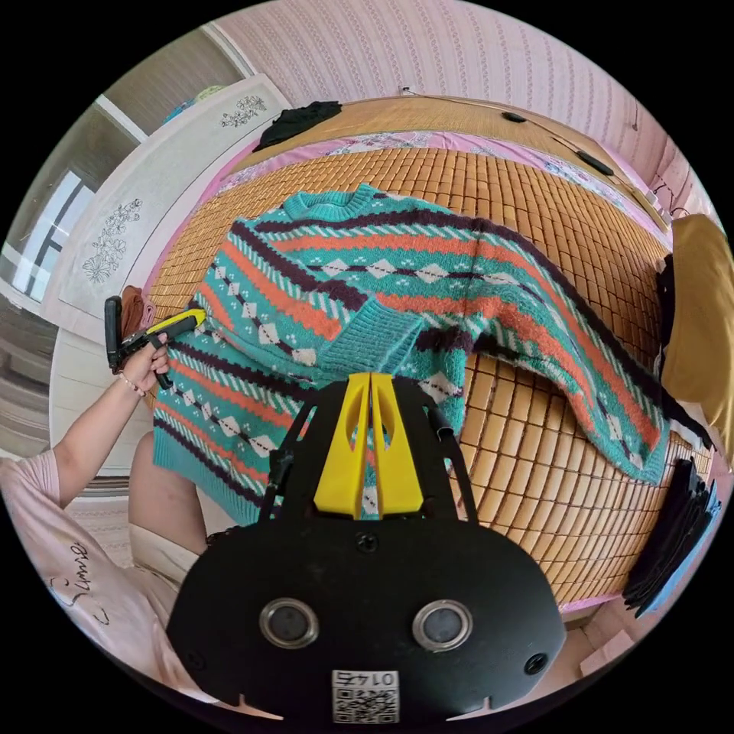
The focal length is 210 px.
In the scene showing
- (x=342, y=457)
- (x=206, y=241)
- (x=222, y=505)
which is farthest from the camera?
(x=206, y=241)

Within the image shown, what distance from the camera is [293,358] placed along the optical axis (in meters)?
0.265

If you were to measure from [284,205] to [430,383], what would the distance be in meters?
0.472

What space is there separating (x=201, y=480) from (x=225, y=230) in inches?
25.64

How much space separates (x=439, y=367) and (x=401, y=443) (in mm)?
153

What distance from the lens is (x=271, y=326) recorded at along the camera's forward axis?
28.9 cm

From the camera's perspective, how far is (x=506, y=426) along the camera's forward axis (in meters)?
0.211

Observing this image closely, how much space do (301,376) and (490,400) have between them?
0.745 ft

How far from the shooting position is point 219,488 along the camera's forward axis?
0.273 metres

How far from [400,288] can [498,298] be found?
12.2 cm

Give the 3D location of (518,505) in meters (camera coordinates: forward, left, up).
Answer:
(0.186, -0.177, -0.153)

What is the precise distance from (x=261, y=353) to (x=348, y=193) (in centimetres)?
35.8

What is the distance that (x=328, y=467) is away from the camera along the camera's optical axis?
6.9 centimetres

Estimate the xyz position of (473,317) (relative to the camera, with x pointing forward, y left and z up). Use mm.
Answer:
(202, -109, 59)

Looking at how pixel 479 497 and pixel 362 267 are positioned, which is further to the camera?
pixel 362 267

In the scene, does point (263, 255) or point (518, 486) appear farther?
point (263, 255)

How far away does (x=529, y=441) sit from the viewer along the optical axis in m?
0.199

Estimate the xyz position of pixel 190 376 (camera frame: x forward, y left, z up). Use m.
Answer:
(0.338, 0.349, -0.003)

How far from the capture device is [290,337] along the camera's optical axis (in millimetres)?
271

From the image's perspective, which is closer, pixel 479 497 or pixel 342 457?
pixel 342 457

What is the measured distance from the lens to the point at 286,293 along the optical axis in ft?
0.979

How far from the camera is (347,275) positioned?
0.290 metres

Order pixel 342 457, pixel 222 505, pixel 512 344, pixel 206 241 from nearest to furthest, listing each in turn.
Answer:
pixel 342 457, pixel 512 344, pixel 222 505, pixel 206 241
